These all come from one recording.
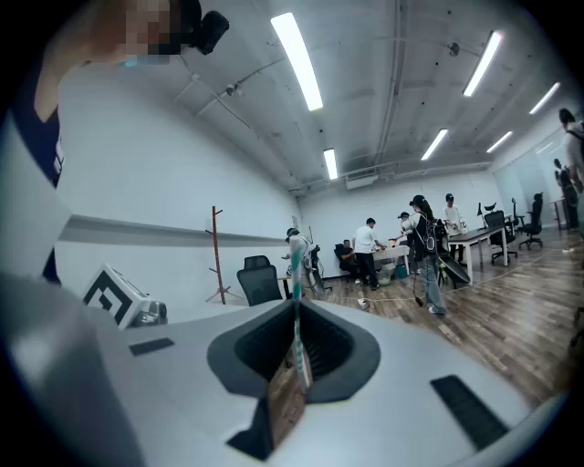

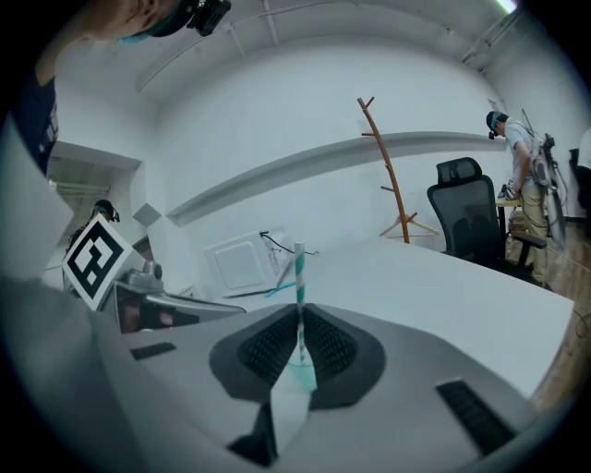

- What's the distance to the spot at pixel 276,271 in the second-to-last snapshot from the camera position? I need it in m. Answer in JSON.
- {"result_m": 1.77}
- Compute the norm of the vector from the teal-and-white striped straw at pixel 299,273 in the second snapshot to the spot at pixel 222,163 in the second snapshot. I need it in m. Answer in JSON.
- {"result_m": 1.21}
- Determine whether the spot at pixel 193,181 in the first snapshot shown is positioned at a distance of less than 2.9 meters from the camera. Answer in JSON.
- {"result": true}
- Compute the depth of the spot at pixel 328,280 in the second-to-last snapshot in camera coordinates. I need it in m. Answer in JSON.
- {"result_m": 4.15}
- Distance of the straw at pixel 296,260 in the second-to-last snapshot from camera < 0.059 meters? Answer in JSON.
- {"result": false}
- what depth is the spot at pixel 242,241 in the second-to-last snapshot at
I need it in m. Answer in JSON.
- {"result_m": 2.05}
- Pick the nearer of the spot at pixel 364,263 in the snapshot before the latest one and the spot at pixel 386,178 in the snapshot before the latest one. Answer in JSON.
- {"result": "spot at pixel 364,263 in the snapshot before the latest one"}
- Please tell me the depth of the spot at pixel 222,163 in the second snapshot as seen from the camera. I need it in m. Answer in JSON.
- {"result_m": 0.95}
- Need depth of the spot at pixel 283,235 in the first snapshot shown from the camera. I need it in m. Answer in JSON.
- {"result_m": 3.11}
